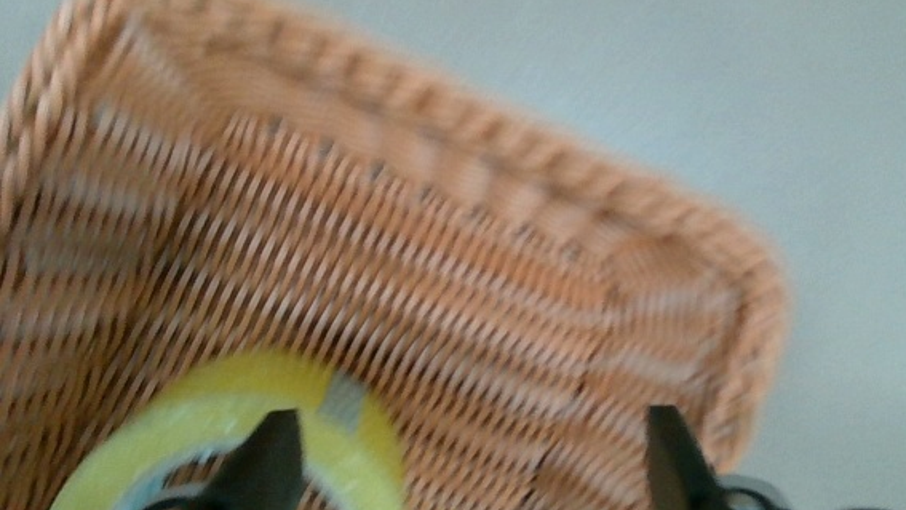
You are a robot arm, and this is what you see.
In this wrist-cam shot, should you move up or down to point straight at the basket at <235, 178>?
Up.
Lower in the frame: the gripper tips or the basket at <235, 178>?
The gripper tips.
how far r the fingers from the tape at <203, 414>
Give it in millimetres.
About 85 mm.
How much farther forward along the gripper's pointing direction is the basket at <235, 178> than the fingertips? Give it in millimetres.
About 76 mm.
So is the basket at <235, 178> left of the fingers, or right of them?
Left.
